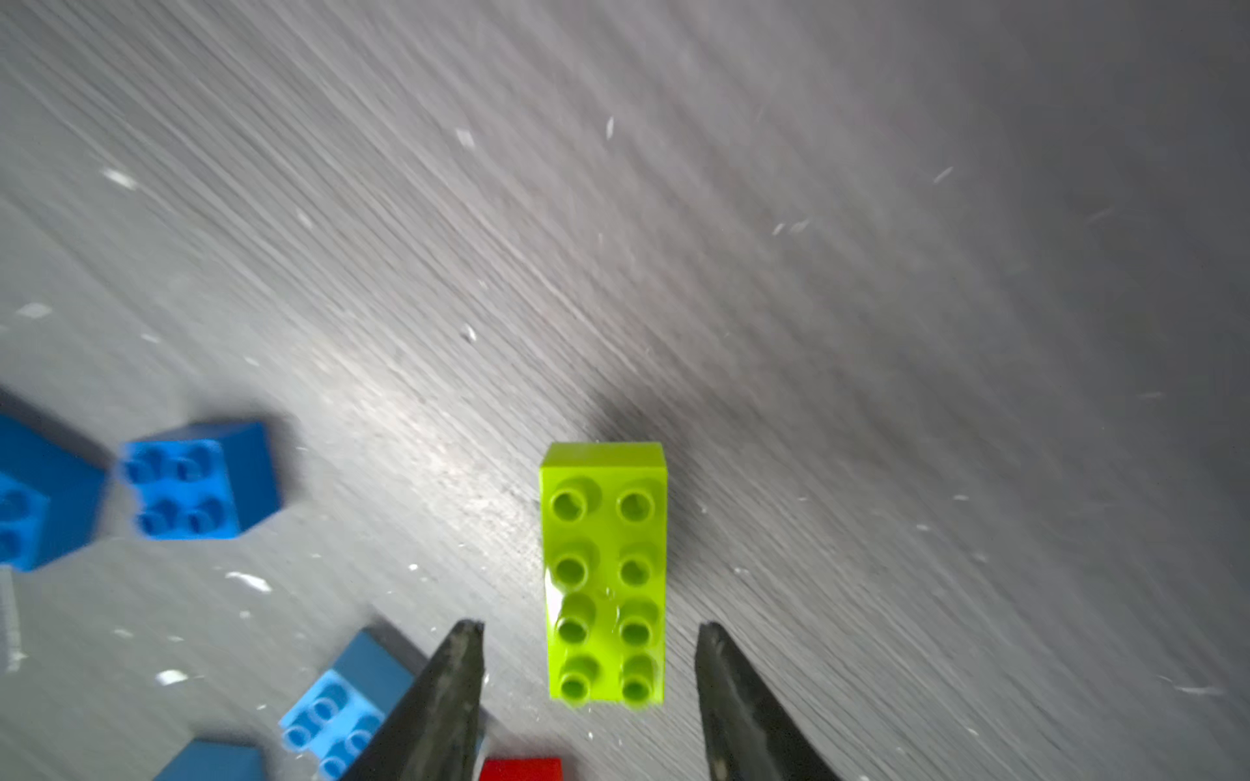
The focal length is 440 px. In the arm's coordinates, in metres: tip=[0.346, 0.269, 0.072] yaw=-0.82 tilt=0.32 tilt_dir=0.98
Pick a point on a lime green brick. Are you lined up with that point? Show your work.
Lime green brick: pixel (603, 575)
Where the gripper would land: (616, 601)
Error right in the picture: about -0.003 m
Error up in the picture: about 0.007 m
Picture right, in the arm's axes = (cos(yaw), sin(yaw)) = (cos(-0.82), sin(-0.82)) = (0.682, -0.731)
Picture up, in the arm's axes = (-sin(yaw), cos(yaw)) = (0.731, 0.682)
Move = error right * picture right + error up * picture up = -0.003 * (0.682, -0.731) + 0.007 * (0.731, 0.682) = (0.003, 0.007) m
Goal = tip + move = (0.346, 0.269) + (0.003, 0.007) = (0.349, 0.276) m
Distance to move = sqrt(0.003^2 + 0.007^2) = 0.008 m
Lined up (within 0.02 m)? 0.008 < 0.02, so yes
